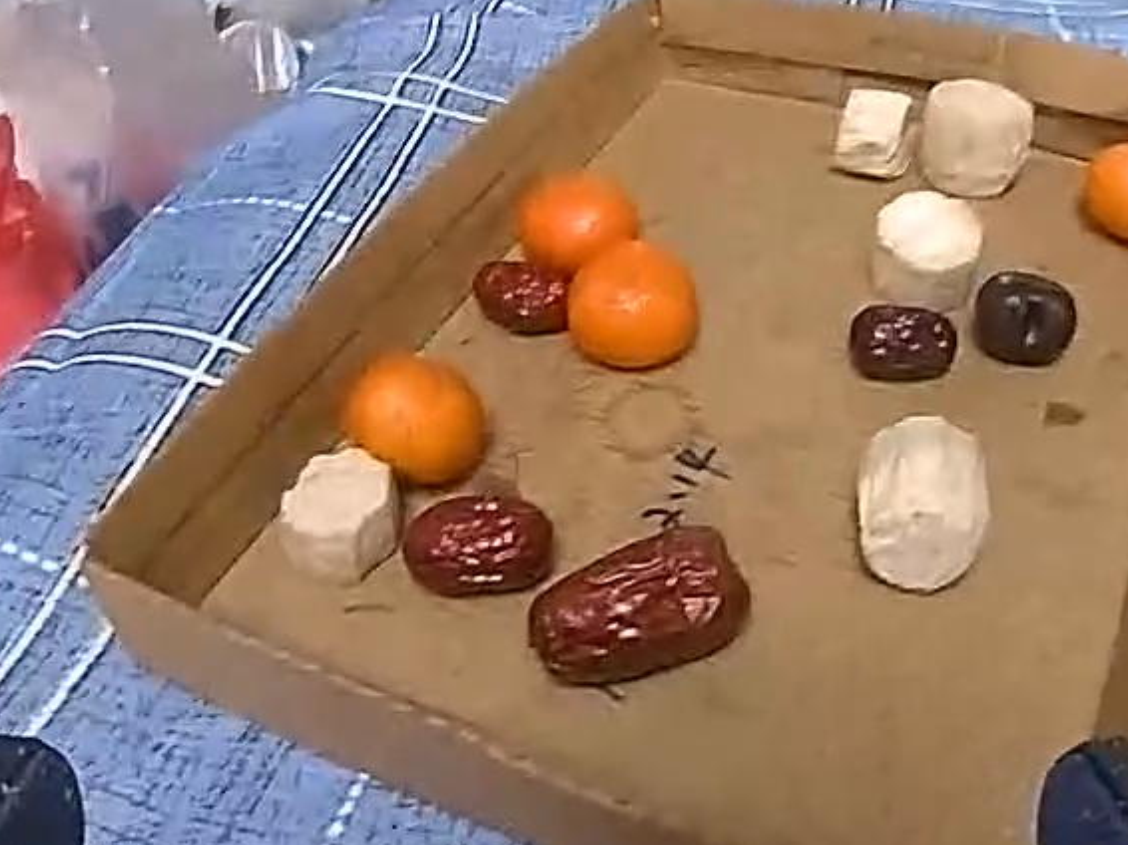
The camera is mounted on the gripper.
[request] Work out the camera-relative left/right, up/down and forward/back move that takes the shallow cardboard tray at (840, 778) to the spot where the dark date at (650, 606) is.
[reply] Left: 36 mm, then up: 32 mm, then forward: 12 mm
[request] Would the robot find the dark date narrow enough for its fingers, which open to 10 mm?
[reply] No
